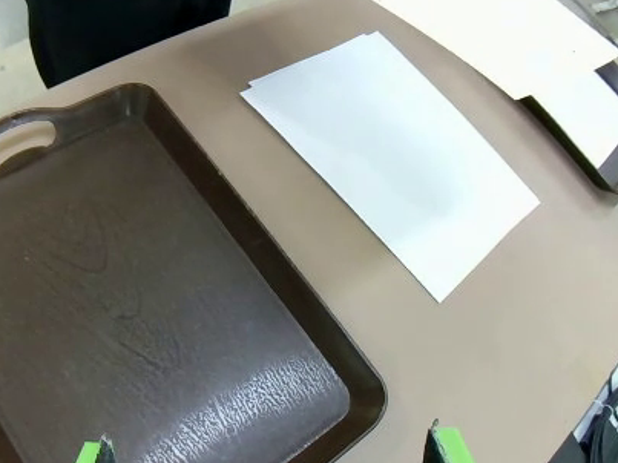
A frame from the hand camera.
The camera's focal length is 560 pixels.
(1) Compared to the spot at pixel <266, 132>, how much farther from the lens is the spot at pixel <74, 29>? Tell me briefly.
Solution: I'd say 4.8 in.
(2) How far is the spot at pixel <52, 334> from me, looking through this camera? Tell me briefly.
Solution: About 15.8 in from the camera.
(3) the camera and the spot at pixel <8, 339> more than 6.3 in apart? Reply YES or NO.
Solution: YES
(4) How long would a straight line from the spot at pixel <450, 65> to the spot at pixel <8, 339> be? Tell me briefly.
Solution: Around 24.1 in, point to point.
(5) what depth is the spot at pixel <266, 0> at
Tell me briefly.
Solution: Close to 79.9 in.
